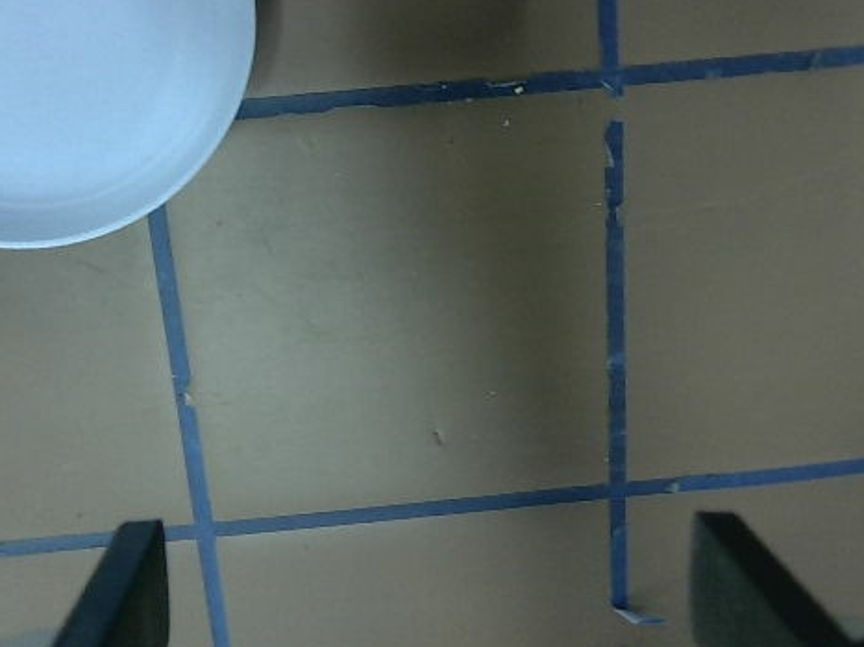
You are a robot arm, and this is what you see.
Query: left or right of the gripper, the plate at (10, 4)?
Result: Left
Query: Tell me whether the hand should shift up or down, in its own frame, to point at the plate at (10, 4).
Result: Up
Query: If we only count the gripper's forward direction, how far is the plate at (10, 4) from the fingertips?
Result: 25.4 cm
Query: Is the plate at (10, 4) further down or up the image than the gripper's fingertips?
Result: Up
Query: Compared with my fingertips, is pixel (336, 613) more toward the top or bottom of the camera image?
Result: Bottom
